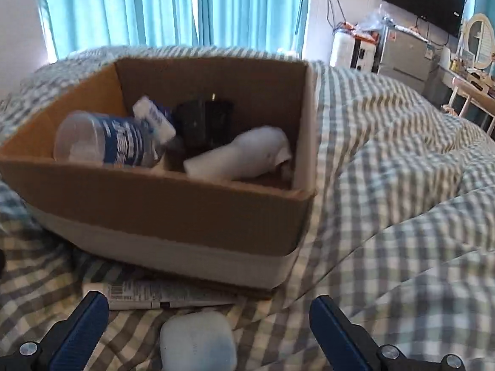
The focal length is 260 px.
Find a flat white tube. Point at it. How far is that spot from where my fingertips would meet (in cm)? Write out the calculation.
Where the fingertips would meet: pixel (212, 294), depth ~ 12.9 cm
Flat white tube: pixel (164, 296), depth ~ 18.3 cm
Forward = object depth - fingertip depth = 18.3 - 12.9 = 5.4 cm
Right of the fingertips ~ -3.4 cm
Down from the fingertips ~ 1.7 cm
Straight-line distance = sqrt(forward**2 + right**2 + down**2) = sqrt(5.4**2 + (-3.4)**2 + 1.7**2) = 6.6 cm
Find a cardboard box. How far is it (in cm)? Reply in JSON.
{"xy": [168, 209], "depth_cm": 12.1}
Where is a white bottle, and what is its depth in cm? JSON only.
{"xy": [240, 153], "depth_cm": 22.7}
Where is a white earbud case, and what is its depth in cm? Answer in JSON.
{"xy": [198, 347], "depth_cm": 15.1}
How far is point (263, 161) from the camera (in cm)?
23.0
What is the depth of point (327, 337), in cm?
8.8
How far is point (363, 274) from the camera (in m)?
0.162
